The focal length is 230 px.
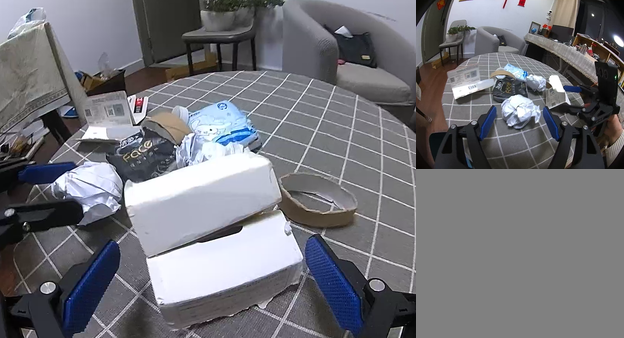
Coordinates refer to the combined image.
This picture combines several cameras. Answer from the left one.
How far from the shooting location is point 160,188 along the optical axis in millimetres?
107

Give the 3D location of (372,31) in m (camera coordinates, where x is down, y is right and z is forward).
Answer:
(-0.786, 0.928, 0.885)

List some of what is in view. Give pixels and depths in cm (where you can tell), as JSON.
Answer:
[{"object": "brown tape ring", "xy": [318, 199]}, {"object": "draped side table", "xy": [13, 83]}, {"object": "torn white cardboard box", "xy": [212, 230], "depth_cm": 10.7}]

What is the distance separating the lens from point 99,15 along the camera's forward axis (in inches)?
62.47

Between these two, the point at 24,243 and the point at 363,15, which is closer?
the point at 24,243

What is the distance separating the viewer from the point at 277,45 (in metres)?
1.44

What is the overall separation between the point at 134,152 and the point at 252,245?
140 mm

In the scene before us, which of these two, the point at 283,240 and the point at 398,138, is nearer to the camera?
the point at 283,240

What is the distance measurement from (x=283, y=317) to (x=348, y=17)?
1.50 meters

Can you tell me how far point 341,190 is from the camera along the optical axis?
0.15 metres

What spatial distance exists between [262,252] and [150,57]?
102.37 inches

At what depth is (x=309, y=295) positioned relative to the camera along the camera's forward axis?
113mm

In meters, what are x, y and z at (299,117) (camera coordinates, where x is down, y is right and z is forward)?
(-0.062, 0.111, 0.258)

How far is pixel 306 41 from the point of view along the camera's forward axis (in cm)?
73.0

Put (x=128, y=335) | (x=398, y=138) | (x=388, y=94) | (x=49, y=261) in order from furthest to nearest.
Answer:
(x=388, y=94) > (x=398, y=138) > (x=49, y=261) > (x=128, y=335)

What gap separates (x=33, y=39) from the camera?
18.01 inches

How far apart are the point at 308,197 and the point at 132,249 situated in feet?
0.45

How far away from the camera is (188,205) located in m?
0.10
